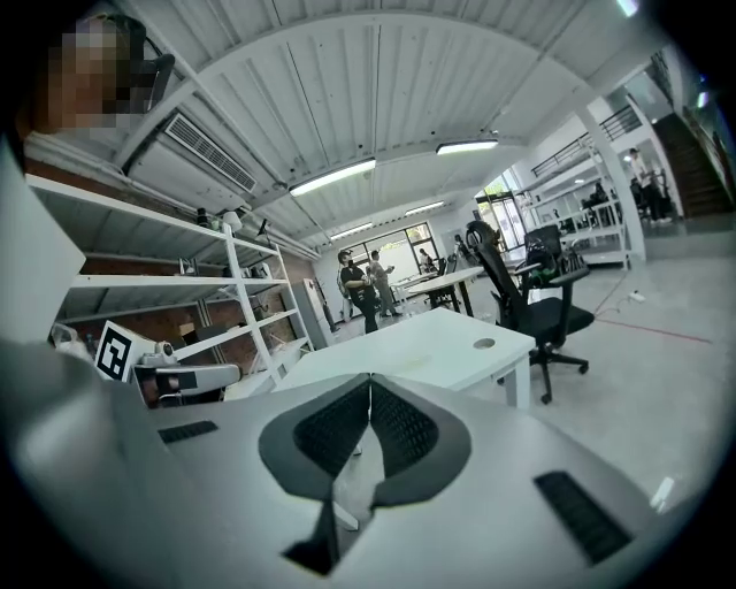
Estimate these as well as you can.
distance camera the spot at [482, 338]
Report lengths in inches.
17.1 in.
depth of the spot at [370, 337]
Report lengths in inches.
32.8 in.
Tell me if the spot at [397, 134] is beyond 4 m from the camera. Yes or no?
No.
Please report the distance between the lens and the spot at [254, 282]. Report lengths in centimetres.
159.4 cm.
